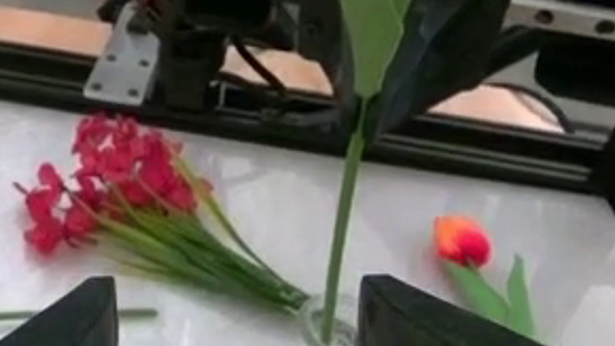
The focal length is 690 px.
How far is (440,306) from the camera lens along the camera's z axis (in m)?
0.095

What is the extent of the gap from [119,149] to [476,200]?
0.289 m

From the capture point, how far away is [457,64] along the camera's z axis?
10.46 inches

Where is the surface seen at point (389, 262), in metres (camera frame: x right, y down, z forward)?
(0.054, 0.062, 0.496)

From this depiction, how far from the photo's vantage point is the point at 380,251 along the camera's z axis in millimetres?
505

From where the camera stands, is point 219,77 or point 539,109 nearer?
point 219,77

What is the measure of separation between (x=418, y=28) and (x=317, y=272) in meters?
0.259

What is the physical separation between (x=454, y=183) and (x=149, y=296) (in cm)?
28.6

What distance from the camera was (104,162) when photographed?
451 mm

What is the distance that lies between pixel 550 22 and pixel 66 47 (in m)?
0.478

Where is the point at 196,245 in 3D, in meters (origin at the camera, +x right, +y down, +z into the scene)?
(-0.073, 0.047, 0.440)

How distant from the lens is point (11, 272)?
405 millimetres

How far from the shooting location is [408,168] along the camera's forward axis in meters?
0.597

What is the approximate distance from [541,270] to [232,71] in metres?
0.300

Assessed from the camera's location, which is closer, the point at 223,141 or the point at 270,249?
the point at 270,249

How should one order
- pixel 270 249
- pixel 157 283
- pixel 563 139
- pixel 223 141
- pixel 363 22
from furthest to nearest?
1. pixel 563 139
2. pixel 223 141
3. pixel 270 249
4. pixel 157 283
5. pixel 363 22

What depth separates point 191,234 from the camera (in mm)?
442

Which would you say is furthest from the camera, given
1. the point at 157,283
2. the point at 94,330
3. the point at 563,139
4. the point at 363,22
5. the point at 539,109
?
the point at 539,109

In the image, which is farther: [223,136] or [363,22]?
[223,136]

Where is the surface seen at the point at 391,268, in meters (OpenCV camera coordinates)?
(0.055, 0.066, 0.493)

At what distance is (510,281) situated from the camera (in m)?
0.478

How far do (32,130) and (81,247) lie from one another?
0.463 feet

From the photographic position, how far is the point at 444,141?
63.2 cm
